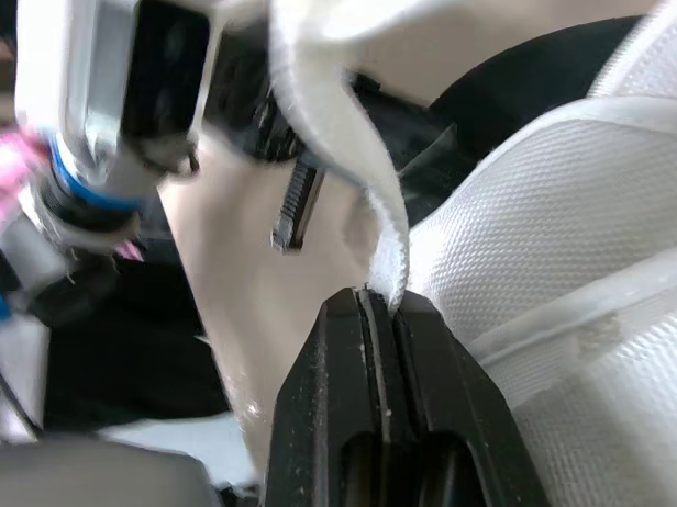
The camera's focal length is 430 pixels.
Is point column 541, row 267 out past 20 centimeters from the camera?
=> Nope
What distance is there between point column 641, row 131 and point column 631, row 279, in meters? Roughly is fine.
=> 0.03 meters
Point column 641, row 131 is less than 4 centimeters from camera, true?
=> Nope
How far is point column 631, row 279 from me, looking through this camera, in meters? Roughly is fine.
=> 0.08 meters or so.
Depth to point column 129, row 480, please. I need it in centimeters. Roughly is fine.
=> Its depth is about 26 centimeters.
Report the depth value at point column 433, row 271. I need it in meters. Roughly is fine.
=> 0.11 meters or so.
